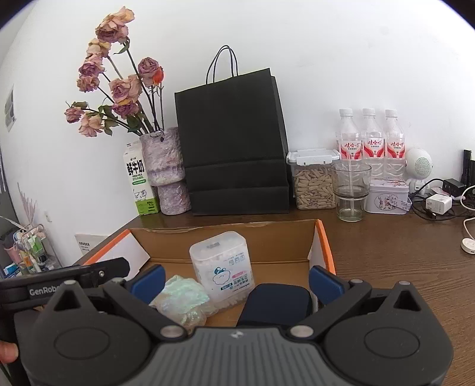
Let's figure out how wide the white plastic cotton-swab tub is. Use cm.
6 cm
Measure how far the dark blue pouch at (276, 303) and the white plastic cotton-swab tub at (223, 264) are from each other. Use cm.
7 cm
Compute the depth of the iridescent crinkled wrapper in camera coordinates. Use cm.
21 cm
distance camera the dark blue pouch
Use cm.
21 cm
